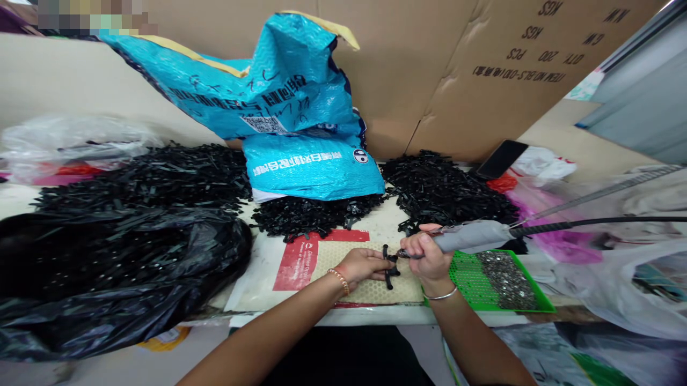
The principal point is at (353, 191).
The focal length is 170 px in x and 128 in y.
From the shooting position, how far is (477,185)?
0.493m

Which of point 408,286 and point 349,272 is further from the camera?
point 408,286

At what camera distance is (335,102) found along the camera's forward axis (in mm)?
334

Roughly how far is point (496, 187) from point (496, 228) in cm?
50.4

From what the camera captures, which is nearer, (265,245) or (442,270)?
(442,270)

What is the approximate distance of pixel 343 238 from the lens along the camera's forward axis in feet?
1.434

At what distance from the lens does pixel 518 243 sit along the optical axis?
1.451 ft

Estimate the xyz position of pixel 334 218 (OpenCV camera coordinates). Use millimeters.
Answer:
(-47, 92, 426)

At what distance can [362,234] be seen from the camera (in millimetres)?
451

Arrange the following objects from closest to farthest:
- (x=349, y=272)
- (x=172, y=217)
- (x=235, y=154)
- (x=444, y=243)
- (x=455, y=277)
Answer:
(x=444, y=243)
(x=349, y=272)
(x=172, y=217)
(x=455, y=277)
(x=235, y=154)

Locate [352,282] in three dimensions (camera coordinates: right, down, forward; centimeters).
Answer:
(0.1, 20.8, 28.7)

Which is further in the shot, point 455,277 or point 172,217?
point 455,277

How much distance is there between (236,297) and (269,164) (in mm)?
365

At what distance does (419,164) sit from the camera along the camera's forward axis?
0.574 meters

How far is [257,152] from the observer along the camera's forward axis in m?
0.413

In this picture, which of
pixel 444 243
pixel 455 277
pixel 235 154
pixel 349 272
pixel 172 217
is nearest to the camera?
pixel 444 243

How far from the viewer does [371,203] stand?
1.552ft

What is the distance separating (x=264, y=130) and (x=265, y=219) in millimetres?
284

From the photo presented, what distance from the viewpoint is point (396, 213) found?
1.700ft

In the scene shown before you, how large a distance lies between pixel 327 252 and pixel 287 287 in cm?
11.7

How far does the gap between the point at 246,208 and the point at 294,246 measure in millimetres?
212

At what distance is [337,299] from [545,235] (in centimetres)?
52.9

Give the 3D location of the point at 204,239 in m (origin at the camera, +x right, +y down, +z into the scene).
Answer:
(-0.257, 0.112, 0.291)
